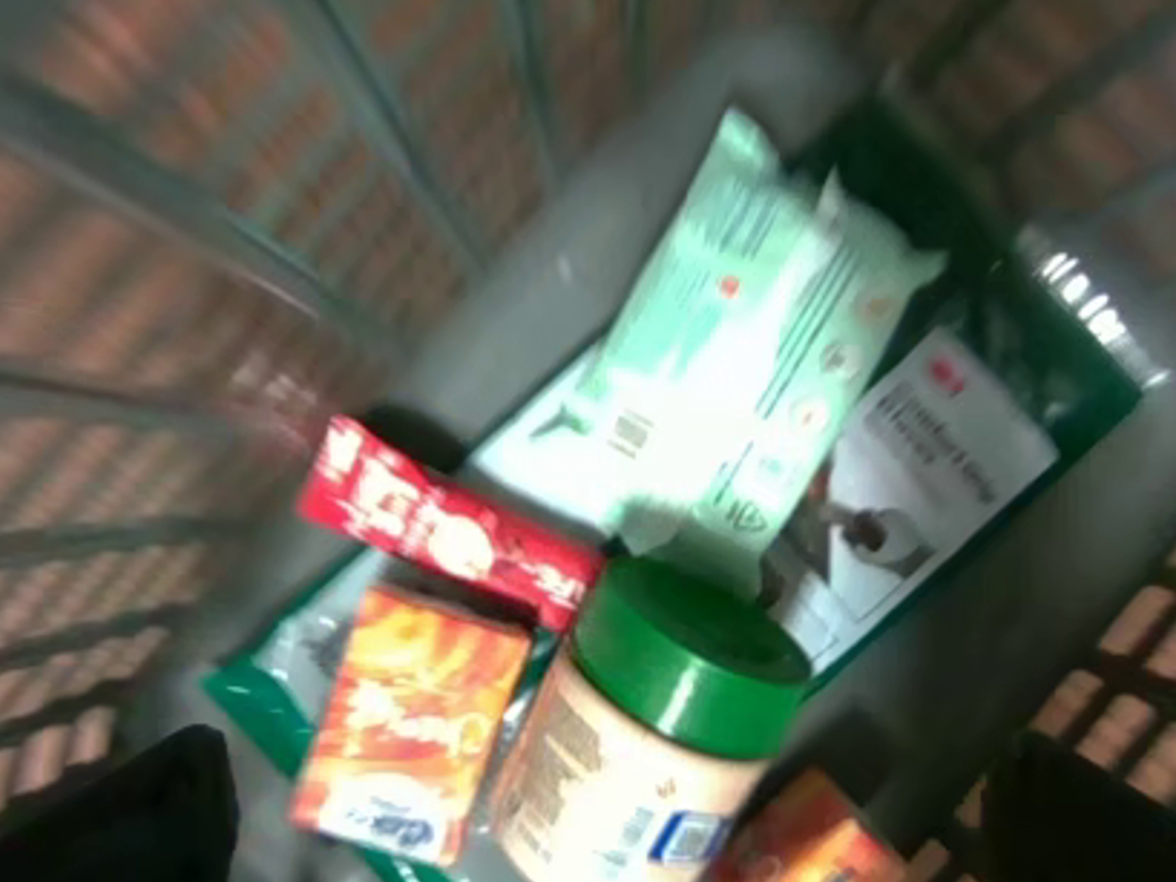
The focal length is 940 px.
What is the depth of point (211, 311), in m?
0.176
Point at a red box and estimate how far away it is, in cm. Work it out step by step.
Position in the image: (438, 530)
Endpoints: (426, 567), (468, 489)
Apparent span = sqrt((468 - 426)^2 + (567 - 489)^2) = 89 px
Actual span: about 2.8 cm
Distance = focal length * actual span / apparent span = 940 * 2.8 / 89 = 29.6 cm
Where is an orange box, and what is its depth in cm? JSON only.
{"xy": [409, 713], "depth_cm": 27.2}
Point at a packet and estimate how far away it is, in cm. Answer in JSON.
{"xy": [754, 363], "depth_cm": 29.0}
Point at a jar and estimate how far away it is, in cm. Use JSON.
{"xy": [639, 751], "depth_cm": 23.7}
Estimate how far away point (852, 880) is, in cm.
26.7
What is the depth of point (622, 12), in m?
0.236
